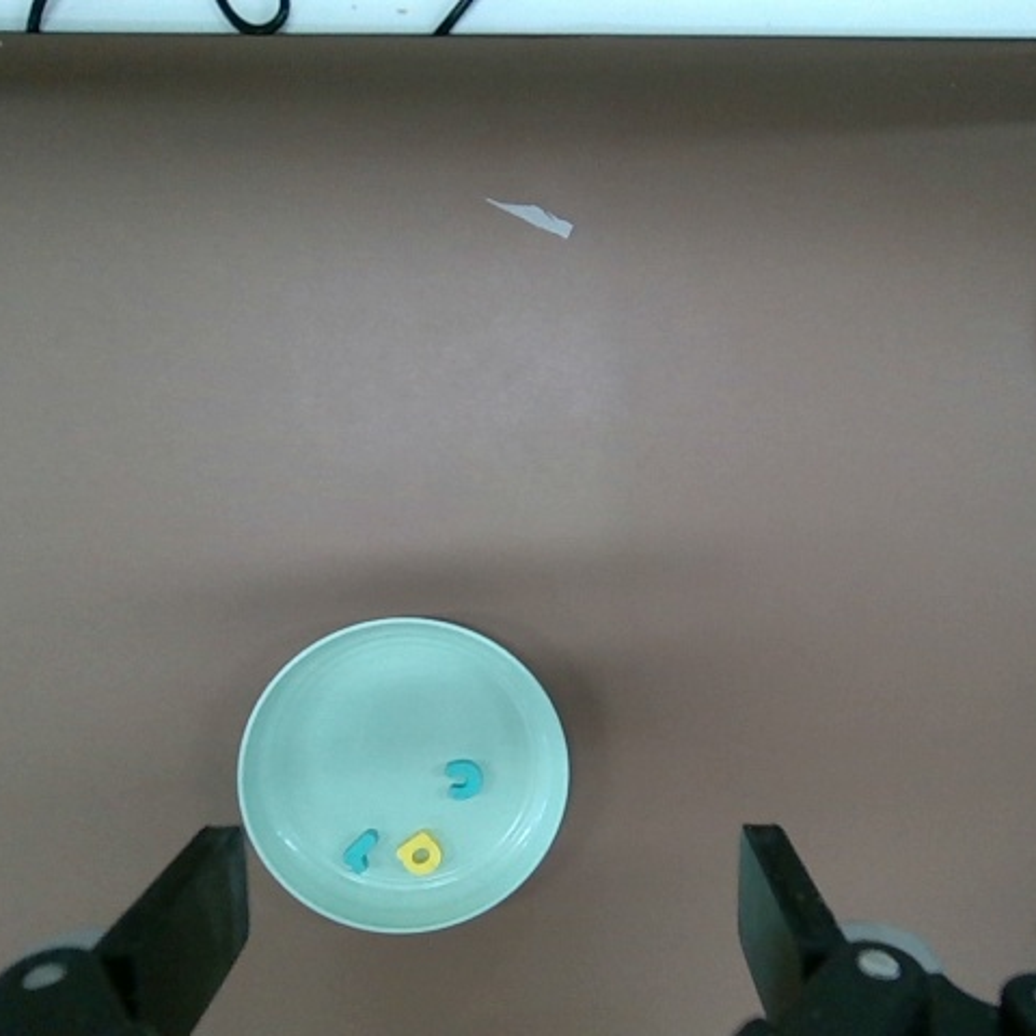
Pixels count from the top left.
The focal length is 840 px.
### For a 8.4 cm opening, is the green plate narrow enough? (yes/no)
no

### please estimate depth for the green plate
It's roughly 52.3 cm from the lens.

